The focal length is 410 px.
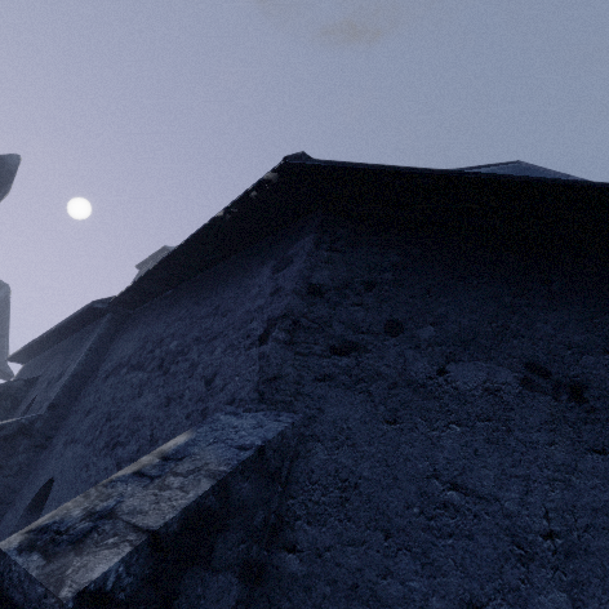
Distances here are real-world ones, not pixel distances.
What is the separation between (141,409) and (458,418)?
11.5ft

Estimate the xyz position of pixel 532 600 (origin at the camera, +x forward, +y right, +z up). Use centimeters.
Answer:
(237, 119, -155)

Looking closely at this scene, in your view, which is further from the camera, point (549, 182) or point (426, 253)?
point (426, 253)

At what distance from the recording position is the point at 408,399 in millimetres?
3014

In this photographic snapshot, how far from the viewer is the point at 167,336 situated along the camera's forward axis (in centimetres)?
570

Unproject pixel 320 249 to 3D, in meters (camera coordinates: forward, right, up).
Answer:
(3.86, 0.15, 0.53)

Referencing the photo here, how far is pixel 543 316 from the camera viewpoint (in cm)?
320

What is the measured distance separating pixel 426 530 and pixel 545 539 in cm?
64

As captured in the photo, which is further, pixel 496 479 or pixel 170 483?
pixel 496 479

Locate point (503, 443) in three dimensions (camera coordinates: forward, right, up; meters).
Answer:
(2.79, 1.27, -0.87)

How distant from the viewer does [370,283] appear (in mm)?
3582

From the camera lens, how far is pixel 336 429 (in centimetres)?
297

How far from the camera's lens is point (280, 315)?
11.7ft

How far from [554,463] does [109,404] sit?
5381mm

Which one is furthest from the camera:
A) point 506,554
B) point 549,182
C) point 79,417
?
point 79,417

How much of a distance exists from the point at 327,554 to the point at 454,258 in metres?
2.42

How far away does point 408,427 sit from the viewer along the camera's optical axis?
115 inches

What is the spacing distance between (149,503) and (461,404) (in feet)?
6.71

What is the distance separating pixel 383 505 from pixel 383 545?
0.68 feet

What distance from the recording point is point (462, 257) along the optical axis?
3.59 meters

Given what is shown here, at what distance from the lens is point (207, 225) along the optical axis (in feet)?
15.7

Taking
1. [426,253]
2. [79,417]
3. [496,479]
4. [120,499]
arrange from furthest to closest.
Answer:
[79,417]
[426,253]
[496,479]
[120,499]

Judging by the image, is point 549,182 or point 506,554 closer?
point 506,554
